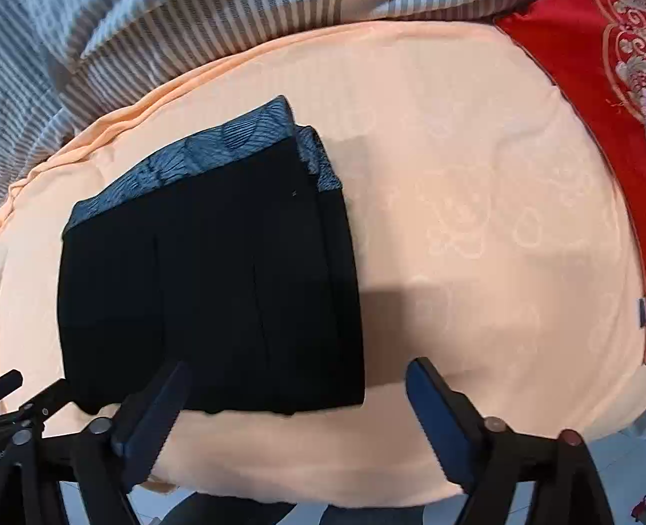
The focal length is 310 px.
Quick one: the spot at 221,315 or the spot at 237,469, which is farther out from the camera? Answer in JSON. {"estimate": "spot at 237,469"}
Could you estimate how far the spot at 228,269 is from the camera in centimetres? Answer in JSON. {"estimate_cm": 18.0}
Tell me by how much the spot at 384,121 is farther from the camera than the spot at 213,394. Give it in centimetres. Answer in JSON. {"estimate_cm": 7.4}
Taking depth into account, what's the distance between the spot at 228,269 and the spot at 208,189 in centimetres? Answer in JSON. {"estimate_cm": 5.7}
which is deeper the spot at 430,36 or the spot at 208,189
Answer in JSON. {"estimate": "spot at 430,36"}
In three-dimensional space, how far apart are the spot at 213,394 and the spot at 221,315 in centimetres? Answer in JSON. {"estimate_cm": 5.3}
